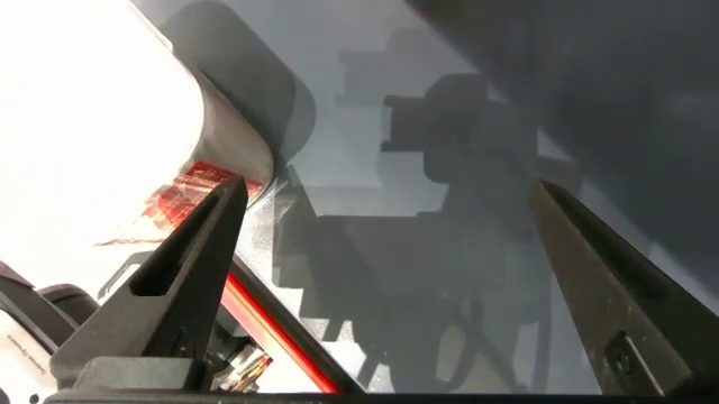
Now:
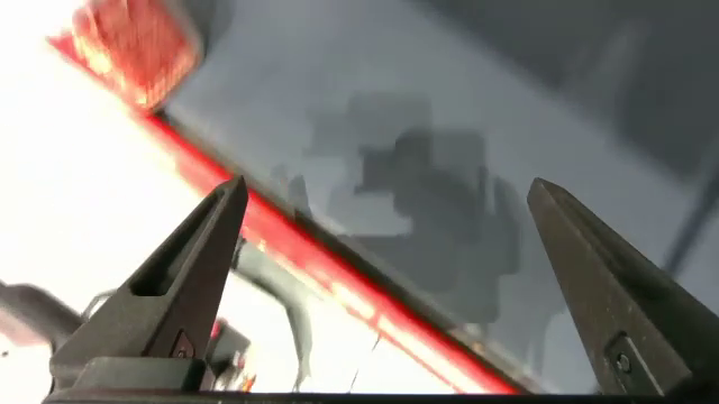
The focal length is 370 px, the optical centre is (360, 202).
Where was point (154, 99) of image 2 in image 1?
hidden
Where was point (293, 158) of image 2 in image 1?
[370, 335]
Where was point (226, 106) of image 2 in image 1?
[297, 253]
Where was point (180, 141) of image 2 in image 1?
[239, 289]
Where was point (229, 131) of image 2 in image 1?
[298, 287]
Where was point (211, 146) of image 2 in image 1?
[275, 301]
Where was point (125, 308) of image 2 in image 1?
on the gripper
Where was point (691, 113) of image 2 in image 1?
out of view
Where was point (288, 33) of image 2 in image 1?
[383, 167]
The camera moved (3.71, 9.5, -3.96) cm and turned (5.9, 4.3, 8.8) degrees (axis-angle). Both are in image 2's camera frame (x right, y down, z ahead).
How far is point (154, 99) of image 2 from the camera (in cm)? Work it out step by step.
Match in image 1: hidden, so can't triangulate
Depth ≈ 19.1 cm
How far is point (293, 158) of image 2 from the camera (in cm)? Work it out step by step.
Match in image 1: (370, 335)
Lens distortion: small
Without the rotation = (370, 335) rotated by (-5.9, -4.3, -8.8) degrees = (366, 378)
Shift in y = 378 - 158 = 220 px
Pixels from centre = 378 - 202 = 176 px
Depth = (focal length × move down - pixels from centre × move ahead) / shift = (370 × 9.5 - 176 × (-3.96)) / 220 = (3515 - (-696.96)) / 220 = 4211.96 / 220 = 19.1 cm
